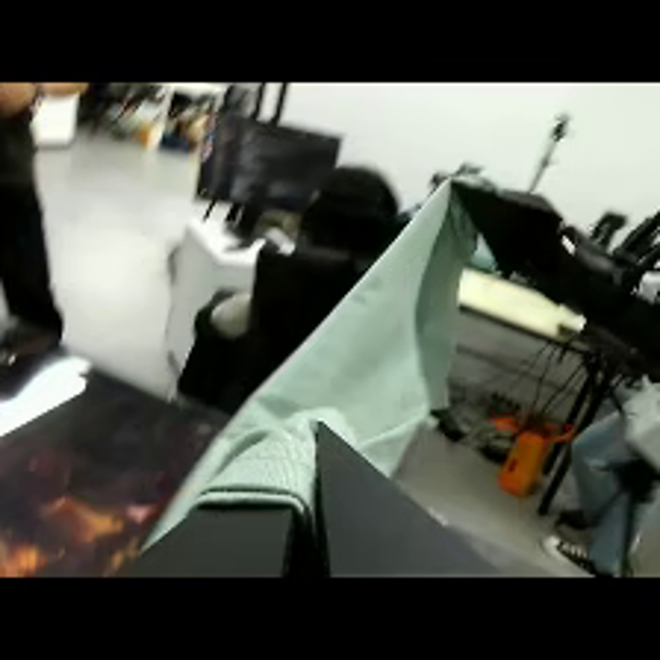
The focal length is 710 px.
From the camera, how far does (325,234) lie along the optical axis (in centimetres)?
176.4

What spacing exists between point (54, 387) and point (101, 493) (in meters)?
0.298

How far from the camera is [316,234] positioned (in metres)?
1.771

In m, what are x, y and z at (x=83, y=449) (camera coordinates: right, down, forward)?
(-0.364, 0.177, 1.154)

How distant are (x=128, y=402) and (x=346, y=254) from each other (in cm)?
68.5

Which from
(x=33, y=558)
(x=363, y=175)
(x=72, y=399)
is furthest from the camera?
(x=363, y=175)

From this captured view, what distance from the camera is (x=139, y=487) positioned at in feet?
3.642

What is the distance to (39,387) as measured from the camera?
1.271 metres

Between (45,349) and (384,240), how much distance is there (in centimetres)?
82.8

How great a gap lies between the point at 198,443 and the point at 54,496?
0.299 m

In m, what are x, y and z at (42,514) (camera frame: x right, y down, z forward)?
(-0.372, 0.244, 0.994)

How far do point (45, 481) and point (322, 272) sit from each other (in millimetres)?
904

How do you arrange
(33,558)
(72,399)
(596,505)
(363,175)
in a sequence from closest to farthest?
(33,558) → (72,399) → (363,175) → (596,505)

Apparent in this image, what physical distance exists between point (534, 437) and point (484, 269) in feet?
2.394

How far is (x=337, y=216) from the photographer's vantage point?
1.734 m

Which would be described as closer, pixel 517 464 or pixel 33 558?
pixel 33 558

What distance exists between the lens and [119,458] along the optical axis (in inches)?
45.79

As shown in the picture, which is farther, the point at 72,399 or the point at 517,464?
the point at 517,464

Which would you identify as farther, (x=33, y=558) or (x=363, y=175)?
(x=363, y=175)

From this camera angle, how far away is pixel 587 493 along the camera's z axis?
7.966 ft

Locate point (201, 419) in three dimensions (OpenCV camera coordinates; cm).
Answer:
(-20.0, 15.0, 134.6)

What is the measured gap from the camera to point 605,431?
7.716ft

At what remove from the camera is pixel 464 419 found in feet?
10.929
